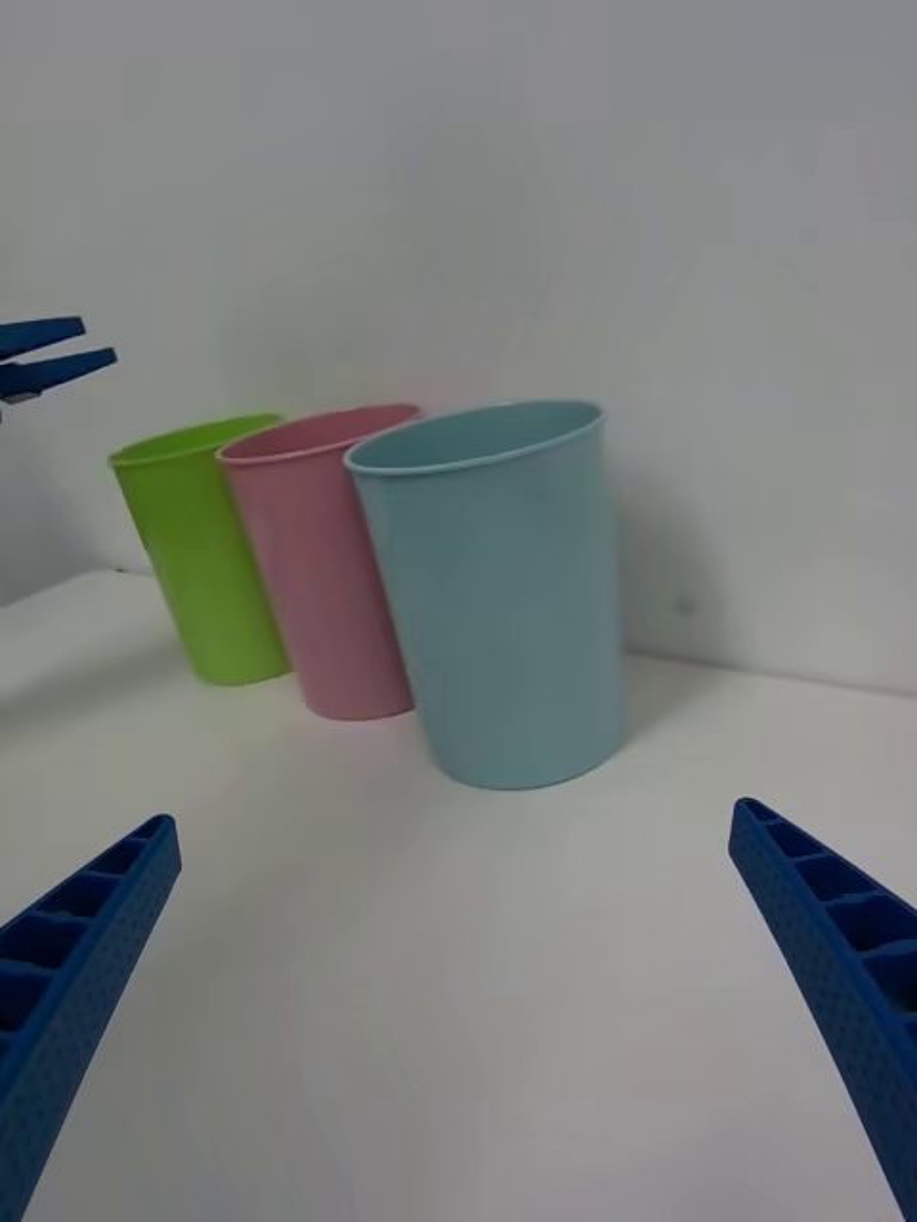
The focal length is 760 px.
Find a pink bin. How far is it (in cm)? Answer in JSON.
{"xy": [329, 564], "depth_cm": 54.3}
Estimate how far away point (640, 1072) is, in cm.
31.4
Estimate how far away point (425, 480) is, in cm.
40.1
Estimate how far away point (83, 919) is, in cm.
12.3
